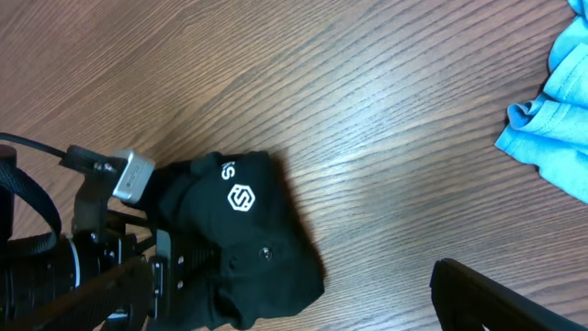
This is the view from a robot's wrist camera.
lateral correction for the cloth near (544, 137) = Right: 0.20 metres.
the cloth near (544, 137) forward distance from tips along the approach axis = 0.15 metres.
